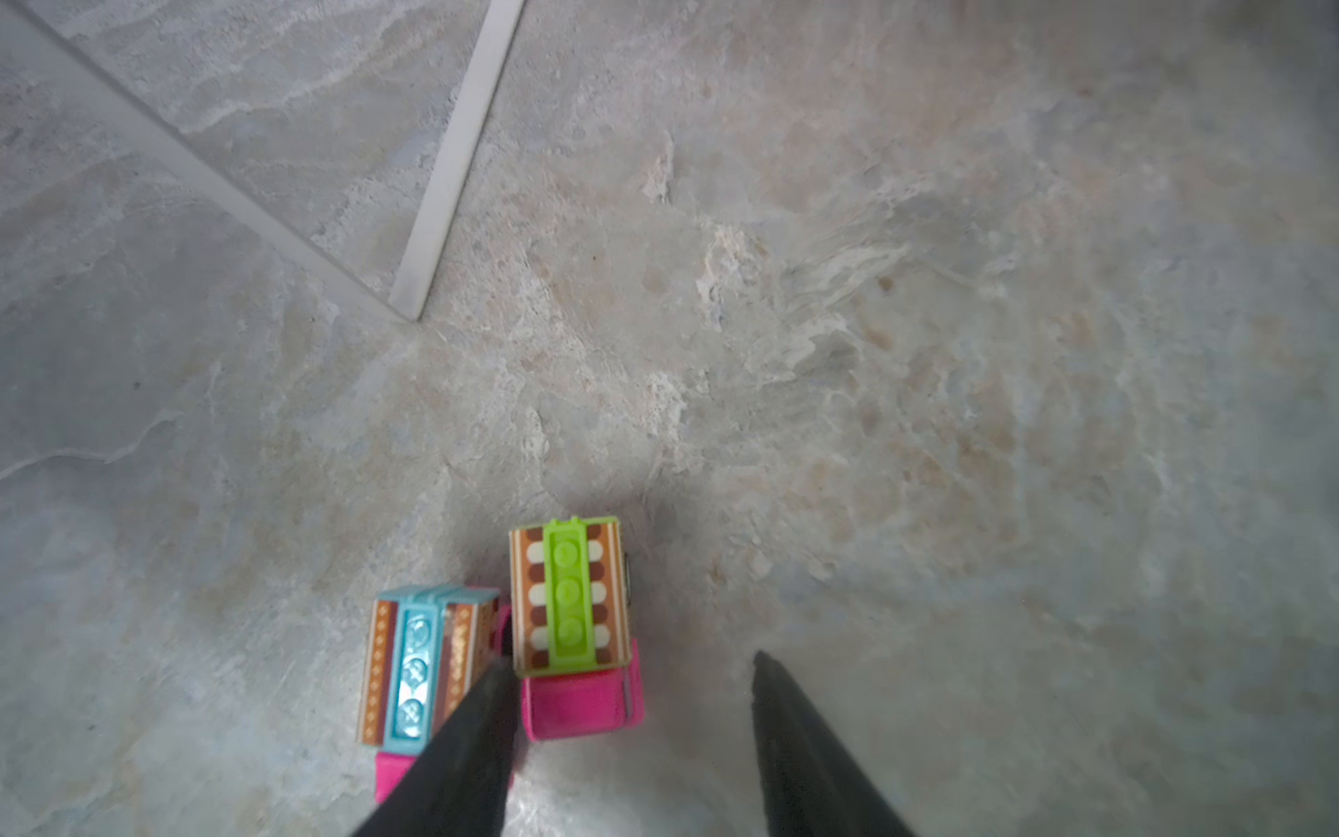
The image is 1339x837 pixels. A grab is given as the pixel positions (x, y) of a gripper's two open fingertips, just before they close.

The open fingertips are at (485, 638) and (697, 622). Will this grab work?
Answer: Yes

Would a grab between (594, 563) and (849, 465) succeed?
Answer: No

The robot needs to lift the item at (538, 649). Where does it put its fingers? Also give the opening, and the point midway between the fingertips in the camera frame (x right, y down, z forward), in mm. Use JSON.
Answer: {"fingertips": [[499, 618], [681, 606]], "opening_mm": 48, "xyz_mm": [-12, 48, 124]}

